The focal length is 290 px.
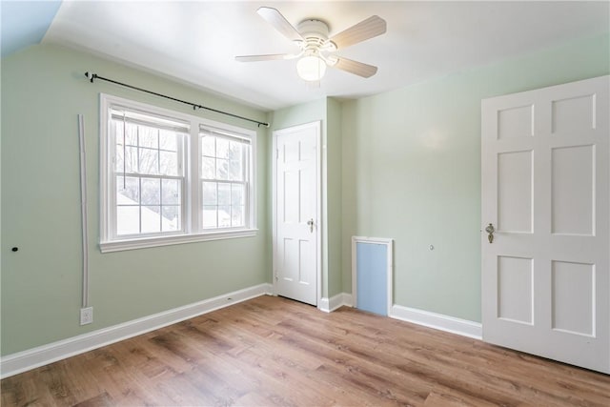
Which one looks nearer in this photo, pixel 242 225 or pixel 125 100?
pixel 125 100

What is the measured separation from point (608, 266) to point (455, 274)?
1067mm

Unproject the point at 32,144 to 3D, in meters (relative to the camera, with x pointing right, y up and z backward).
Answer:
(-2.06, 0.45, -2.20)

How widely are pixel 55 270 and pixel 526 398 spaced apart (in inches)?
138

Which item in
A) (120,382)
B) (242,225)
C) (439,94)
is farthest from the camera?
(242,225)

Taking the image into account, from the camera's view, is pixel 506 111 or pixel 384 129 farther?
pixel 384 129

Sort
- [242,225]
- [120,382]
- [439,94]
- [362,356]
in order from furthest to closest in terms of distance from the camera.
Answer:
[242,225]
[439,94]
[362,356]
[120,382]

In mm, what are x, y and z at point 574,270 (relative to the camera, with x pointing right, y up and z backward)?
(2074, -514, -2240)

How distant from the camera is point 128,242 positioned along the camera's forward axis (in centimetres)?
268

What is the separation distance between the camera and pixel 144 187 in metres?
2.87

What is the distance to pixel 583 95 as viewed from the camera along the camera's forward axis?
7.22 feet

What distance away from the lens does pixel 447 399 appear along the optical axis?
186 cm

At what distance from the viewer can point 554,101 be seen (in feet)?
7.55

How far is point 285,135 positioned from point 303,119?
346mm

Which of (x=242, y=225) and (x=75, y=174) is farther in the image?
(x=242, y=225)

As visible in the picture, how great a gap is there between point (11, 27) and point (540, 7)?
3.25 metres

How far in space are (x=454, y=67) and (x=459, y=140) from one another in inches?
26.6

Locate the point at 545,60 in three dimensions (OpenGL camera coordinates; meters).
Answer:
(2.00, 1.19, -2.42)

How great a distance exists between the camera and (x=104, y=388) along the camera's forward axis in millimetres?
1972

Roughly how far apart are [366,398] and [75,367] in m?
2.15

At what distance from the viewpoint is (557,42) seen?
229 cm

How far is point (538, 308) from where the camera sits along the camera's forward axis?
2.35 metres

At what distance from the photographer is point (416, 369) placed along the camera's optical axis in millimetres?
2205
